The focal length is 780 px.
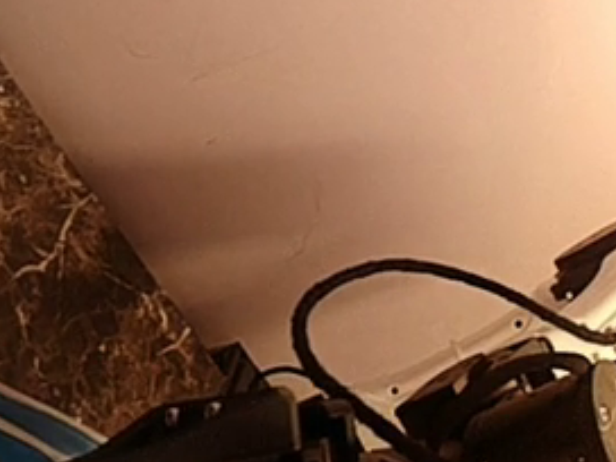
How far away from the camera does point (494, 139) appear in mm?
781

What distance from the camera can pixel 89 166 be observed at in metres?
0.824

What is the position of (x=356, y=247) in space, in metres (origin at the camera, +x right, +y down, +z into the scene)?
(0.052, 0.018, 0.830)

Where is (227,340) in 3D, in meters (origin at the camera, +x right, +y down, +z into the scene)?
(-0.090, 0.125, 0.878)

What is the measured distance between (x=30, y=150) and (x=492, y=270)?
49.0 cm

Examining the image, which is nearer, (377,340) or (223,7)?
(223,7)

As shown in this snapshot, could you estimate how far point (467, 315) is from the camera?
84.6cm

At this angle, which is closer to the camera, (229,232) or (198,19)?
(198,19)

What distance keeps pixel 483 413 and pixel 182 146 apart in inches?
22.51

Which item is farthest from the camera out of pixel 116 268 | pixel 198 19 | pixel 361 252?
pixel 361 252

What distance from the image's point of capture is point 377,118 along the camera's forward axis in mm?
785

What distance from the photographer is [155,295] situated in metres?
0.755

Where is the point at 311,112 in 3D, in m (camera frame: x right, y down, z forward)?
(0.004, -0.120, 0.788)

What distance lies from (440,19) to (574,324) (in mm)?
415

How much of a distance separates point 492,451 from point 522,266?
569 millimetres

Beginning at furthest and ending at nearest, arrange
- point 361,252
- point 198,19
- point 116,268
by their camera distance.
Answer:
point 361,252, point 198,19, point 116,268

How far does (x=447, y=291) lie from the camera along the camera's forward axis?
0.840 metres

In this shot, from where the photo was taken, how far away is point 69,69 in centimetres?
79.1

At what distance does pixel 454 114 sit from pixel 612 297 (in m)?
0.372

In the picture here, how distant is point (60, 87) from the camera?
79.9 cm

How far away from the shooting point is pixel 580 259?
0.557 m

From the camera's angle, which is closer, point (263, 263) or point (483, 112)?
point (483, 112)

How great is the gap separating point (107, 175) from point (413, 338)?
15.07 inches
